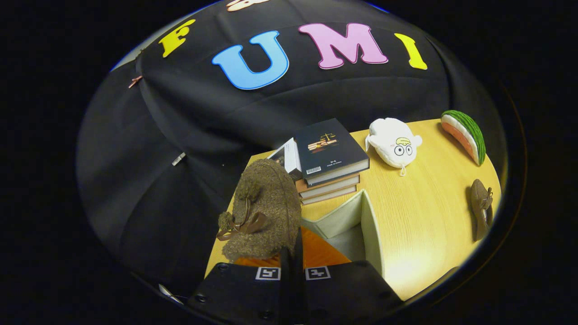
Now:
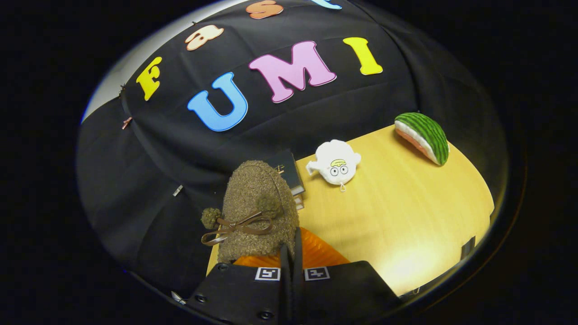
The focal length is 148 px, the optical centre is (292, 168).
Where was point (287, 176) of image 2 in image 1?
[342, 147]
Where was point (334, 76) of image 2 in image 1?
[386, 60]
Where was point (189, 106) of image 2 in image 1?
[215, 60]
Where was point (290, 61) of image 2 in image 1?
[344, 35]
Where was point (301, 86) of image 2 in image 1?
[353, 60]
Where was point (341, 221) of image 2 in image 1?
[402, 211]
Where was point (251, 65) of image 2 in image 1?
[301, 28]
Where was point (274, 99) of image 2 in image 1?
[322, 64]
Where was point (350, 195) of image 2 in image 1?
[409, 181]
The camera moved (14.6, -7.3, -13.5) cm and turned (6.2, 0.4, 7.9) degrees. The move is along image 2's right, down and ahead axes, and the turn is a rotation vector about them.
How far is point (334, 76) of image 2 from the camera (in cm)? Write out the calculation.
In image 1: (386, 60)
Lens distortion: too large to triangulate
Depth ≈ 59.0 cm
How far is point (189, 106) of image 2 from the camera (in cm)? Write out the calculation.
In image 1: (215, 60)
Lens distortion: too large to triangulate
Depth ≈ 61.5 cm
